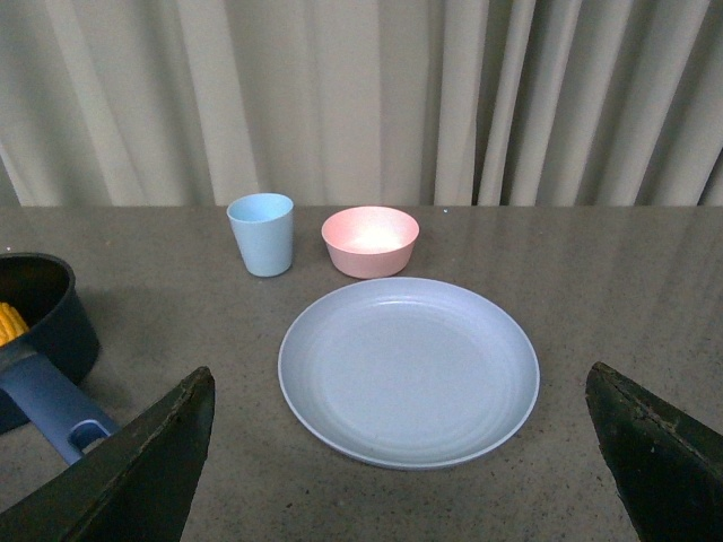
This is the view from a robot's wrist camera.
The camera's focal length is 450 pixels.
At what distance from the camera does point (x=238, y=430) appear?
36.6 centimetres
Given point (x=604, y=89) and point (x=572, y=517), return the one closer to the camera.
Point (x=572, y=517)
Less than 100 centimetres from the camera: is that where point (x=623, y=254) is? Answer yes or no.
Yes
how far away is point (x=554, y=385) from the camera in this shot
40.2 centimetres
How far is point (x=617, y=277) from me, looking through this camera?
55.2 centimetres
